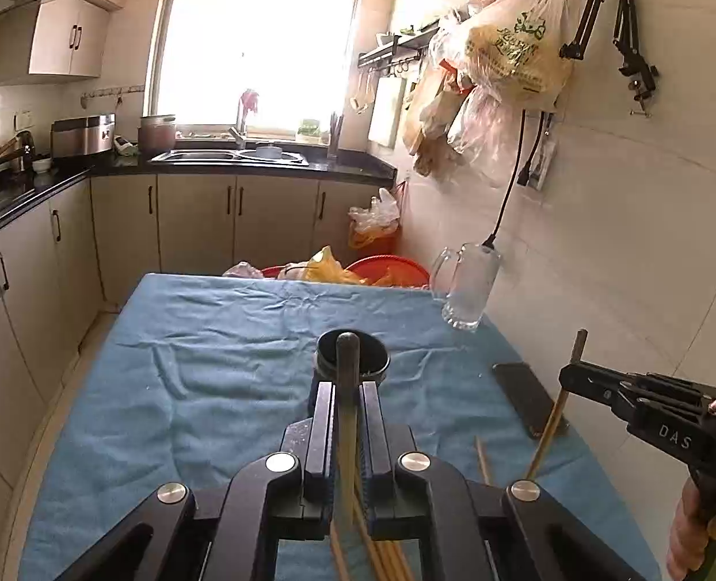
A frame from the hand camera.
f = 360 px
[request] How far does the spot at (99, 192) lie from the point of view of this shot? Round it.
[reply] 1.3 meters
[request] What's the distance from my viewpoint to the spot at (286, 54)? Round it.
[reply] 1.7 meters
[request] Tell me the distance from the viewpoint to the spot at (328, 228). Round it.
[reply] 1.6 meters
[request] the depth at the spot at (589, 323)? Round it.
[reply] 0.6 meters
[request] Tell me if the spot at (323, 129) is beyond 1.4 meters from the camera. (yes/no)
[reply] Yes
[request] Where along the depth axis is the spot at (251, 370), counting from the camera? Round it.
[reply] 0.5 meters
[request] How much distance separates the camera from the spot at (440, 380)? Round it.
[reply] 0.5 meters
